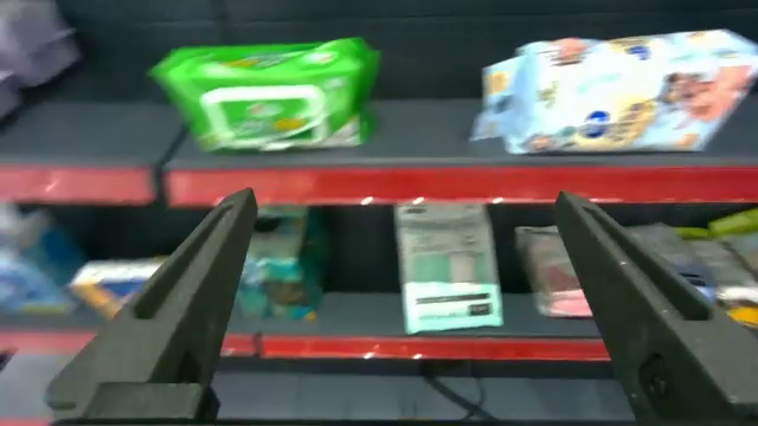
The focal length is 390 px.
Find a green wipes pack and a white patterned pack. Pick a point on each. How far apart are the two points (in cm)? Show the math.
Green wipes pack: at (267, 96), depth: about 38.3 cm
White patterned pack: at (616, 88), depth: about 36.8 cm
Difference in the image plane: about 33.6 cm
Depth difference = 38.3 - 36.8 = 1.5 cm
Distance = sqrt(difference in the image plane^2 + depth difference^2) = sqrt(33.6^2 + 1.5^2) = 33.6 cm
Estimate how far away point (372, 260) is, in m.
0.806
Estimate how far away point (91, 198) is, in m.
0.443
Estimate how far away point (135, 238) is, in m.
0.811
